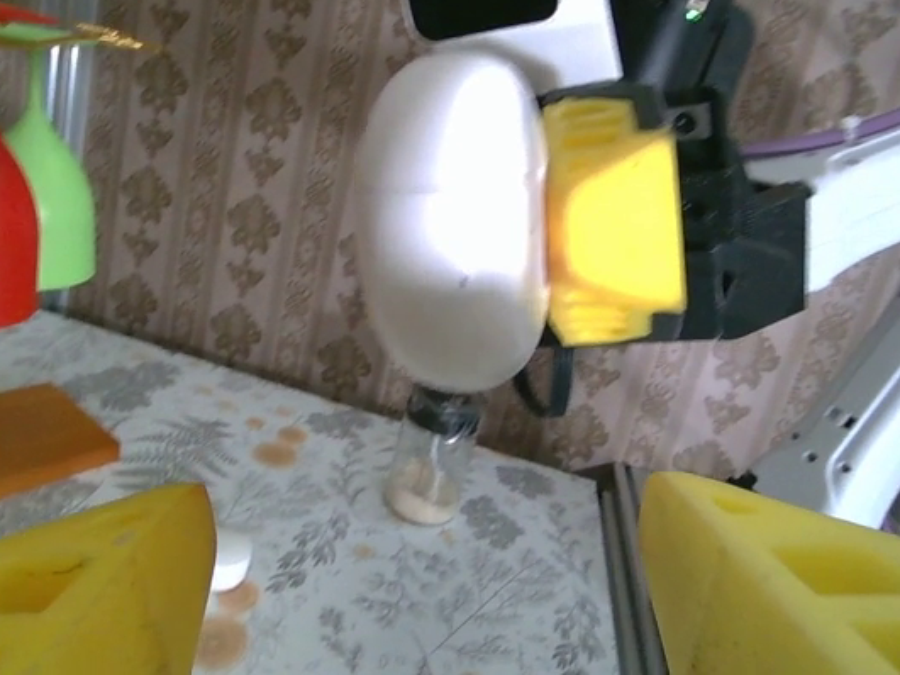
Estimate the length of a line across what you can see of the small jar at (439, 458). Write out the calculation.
Actual size ≈ 5.9 cm
Opposite edges: (398, 448), (467, 466)
Size in pixels = sqrt((467 - 398)^2 + (466 - 448)^2) = 71 px
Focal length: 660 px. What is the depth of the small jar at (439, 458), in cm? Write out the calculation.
Depth = focal length * actual size / size in pixels = 660 * 5.9 / 71 = 54.8 cm
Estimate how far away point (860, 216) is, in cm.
29.8
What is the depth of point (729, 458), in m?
0.715
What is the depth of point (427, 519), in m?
0.554
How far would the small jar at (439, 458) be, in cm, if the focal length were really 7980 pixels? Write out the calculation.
Depth = focal length * actual size / size in pixels = 7980 * 5.9 / 71 = 663.1 cm
